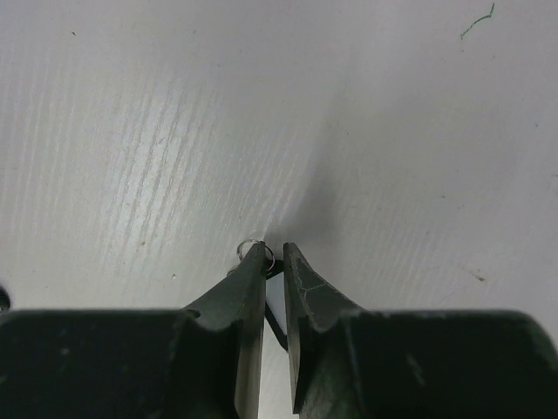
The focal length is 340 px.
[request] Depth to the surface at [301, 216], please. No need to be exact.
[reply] approx. 0.15 m
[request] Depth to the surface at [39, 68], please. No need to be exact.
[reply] approx. 0.14 m
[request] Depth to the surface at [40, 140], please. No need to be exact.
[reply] approx. 0.15 m
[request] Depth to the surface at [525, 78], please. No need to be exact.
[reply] approx. 0.14 m
